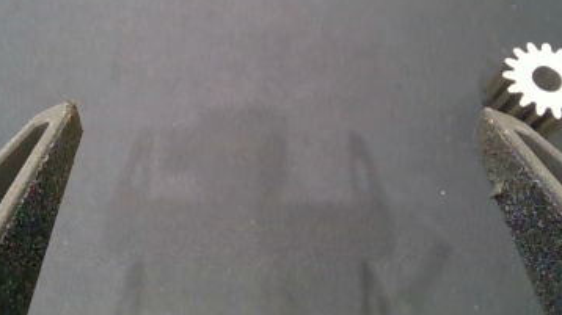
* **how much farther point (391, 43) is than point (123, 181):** 1.7 inches
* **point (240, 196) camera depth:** 9.8 inches
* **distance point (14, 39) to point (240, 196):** 6.1 inches
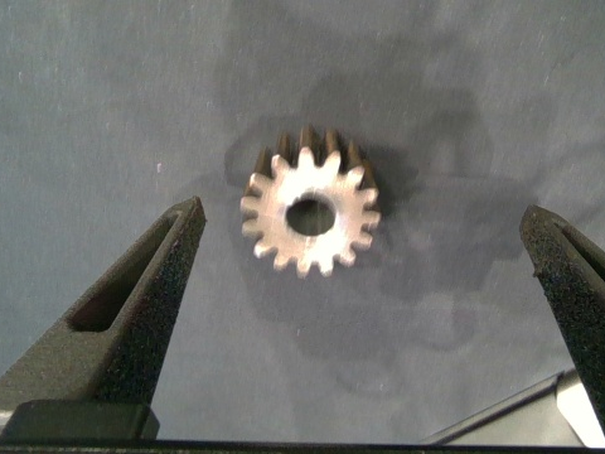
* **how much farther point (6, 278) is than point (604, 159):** 1.2 inches
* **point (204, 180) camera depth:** 5.8 inches
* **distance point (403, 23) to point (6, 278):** 6.9 inches
